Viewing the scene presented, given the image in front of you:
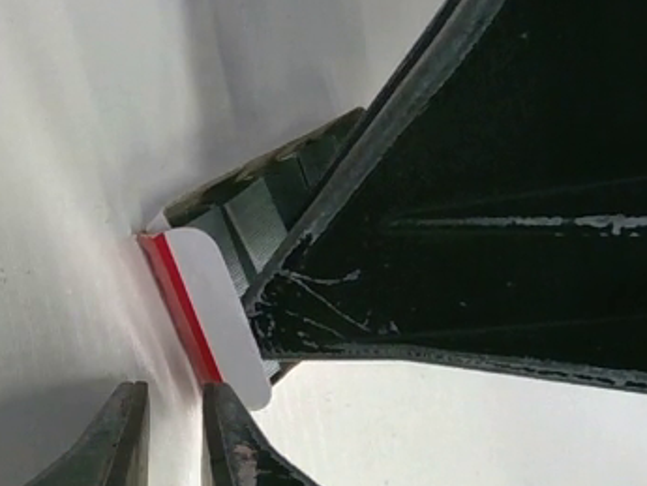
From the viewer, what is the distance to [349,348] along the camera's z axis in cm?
14.1

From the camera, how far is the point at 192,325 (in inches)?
5.99

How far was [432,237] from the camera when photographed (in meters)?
0.13

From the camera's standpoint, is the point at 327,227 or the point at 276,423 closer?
the point at 327,227

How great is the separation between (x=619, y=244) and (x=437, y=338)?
0.102 ft

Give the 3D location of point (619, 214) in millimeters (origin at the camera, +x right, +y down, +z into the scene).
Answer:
(38, -3, 116)

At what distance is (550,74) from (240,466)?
0.209 ft

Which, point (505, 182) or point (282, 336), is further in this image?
point (282, 336)

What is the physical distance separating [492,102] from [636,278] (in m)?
0.03

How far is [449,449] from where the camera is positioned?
224 millimetres

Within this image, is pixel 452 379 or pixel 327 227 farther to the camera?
pixel 452 379

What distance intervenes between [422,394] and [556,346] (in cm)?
9.6

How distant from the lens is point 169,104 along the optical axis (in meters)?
0.16

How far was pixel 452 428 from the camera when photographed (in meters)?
0.23

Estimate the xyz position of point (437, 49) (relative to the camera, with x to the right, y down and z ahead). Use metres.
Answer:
(0.014, -0.025, 0.114)

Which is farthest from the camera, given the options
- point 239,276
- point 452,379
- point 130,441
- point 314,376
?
point 452,379

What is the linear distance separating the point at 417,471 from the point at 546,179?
0.12 metres

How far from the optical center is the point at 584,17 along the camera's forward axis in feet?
0.35

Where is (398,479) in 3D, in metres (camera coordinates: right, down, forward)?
(0.018, 0.060, 0.207)

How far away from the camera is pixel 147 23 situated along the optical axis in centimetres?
15.9

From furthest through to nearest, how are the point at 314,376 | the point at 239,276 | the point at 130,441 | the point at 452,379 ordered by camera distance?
the point at 452,379
the point at 314,376
the point at 239,276
the point at 130,441

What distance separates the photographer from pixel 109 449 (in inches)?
4.01
